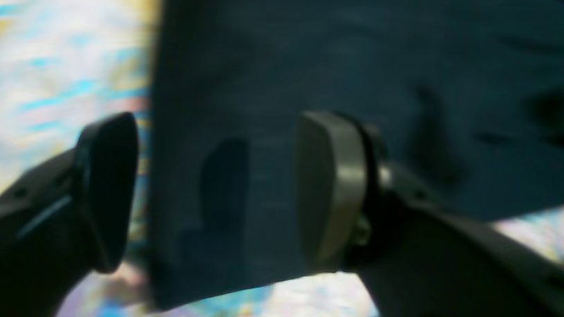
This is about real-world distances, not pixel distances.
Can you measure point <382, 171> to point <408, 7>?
188 millimetres
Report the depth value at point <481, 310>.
66 millimetres
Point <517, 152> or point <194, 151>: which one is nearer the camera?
point <194, 151>
